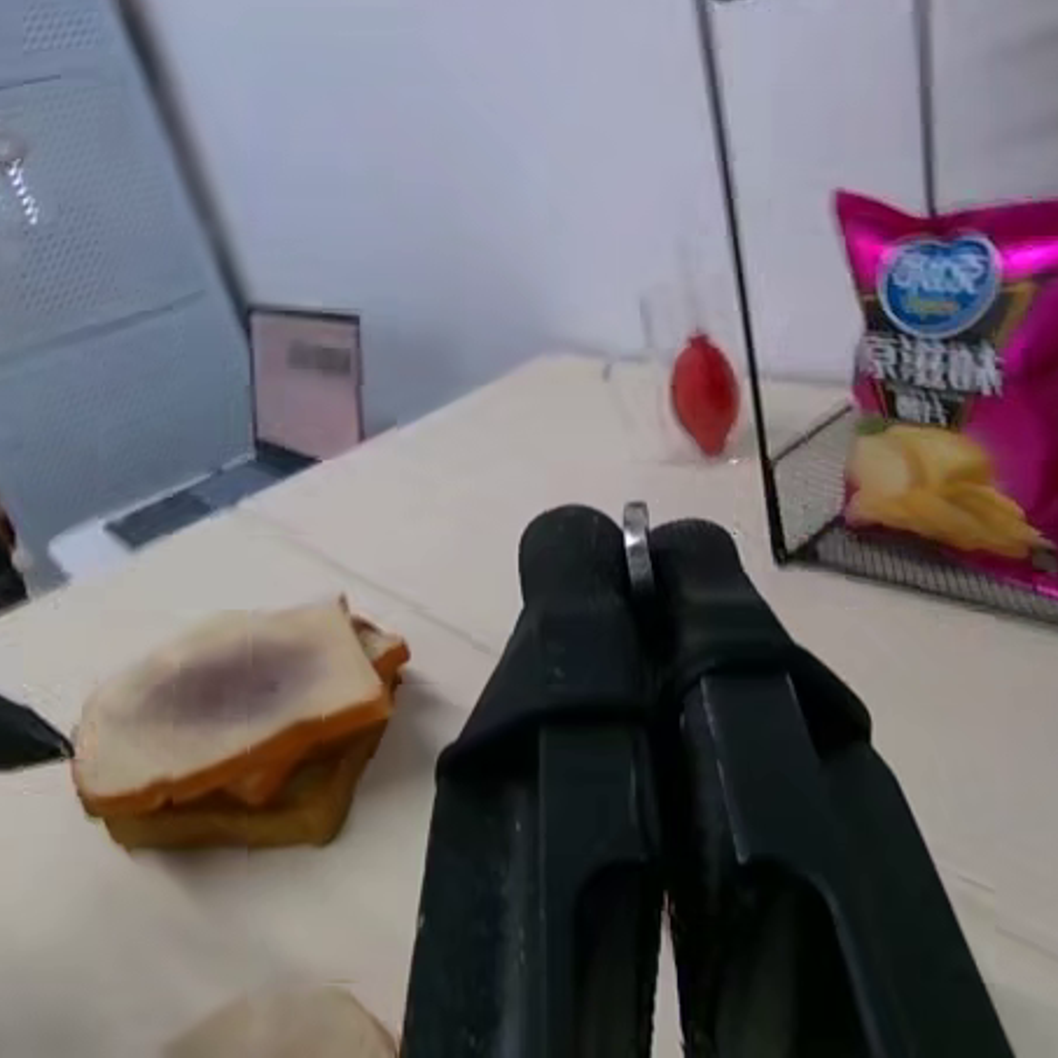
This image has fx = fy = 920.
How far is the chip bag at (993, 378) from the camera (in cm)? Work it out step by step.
Physical size ≈ 17.5 cm
Edges: (992, 572), (994, 208)
Apparent size = √((994 − 992)² + (572 − 208)²) = 364 px
Distance from the camera = focal length × physical size ÷ apparent size = 920 × 17.5 ÷ 364 = 44.2 cm
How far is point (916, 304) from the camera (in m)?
0.426
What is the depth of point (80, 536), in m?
1.298
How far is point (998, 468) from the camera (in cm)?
41.9
